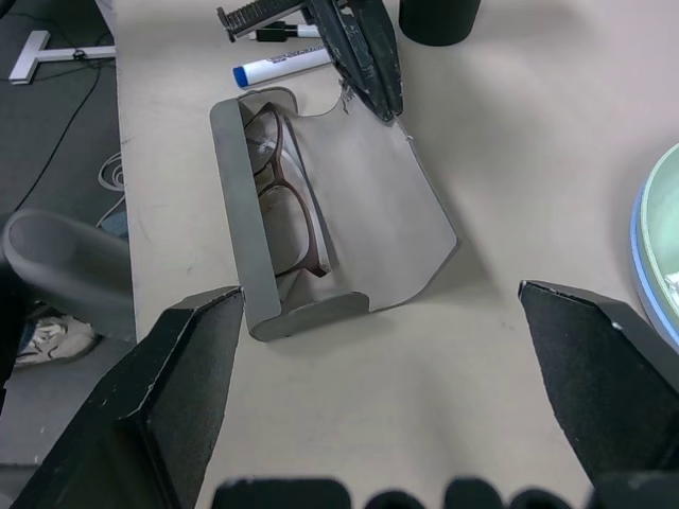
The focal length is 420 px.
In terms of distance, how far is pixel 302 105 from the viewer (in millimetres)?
272

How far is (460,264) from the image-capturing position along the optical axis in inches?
8.30

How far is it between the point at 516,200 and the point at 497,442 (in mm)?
126

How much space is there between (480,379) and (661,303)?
78 mm

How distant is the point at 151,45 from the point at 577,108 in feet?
0.99

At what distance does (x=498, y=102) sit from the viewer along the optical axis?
268 millimetres

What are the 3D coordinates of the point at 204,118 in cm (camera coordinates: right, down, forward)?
(-8.3, -8.8, 26.7)

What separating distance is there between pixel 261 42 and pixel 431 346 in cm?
24.3

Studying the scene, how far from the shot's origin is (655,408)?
6.2 centimetres

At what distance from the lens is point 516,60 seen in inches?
11.33

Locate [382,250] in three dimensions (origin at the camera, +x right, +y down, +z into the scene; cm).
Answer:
(2.4, -0.3, 21.2)

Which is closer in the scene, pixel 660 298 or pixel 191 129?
pixel 660 298

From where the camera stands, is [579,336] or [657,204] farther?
[657,204]

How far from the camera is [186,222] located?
0.735 feet

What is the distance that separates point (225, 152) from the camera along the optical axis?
0.23m

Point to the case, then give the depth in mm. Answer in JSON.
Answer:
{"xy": [318, 256], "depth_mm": 205}

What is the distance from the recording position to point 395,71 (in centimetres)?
21.6

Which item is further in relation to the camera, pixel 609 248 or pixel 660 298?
pixel 609 248
